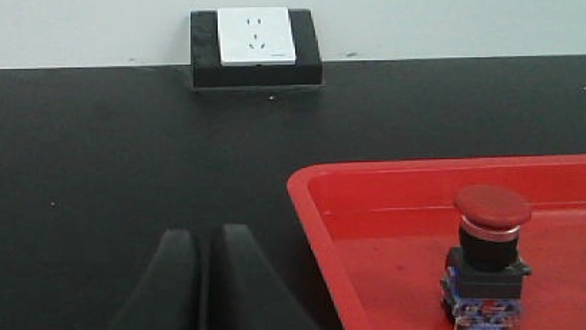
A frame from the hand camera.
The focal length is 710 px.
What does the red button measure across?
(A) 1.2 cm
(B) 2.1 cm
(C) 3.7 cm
(C) 3.7 cm
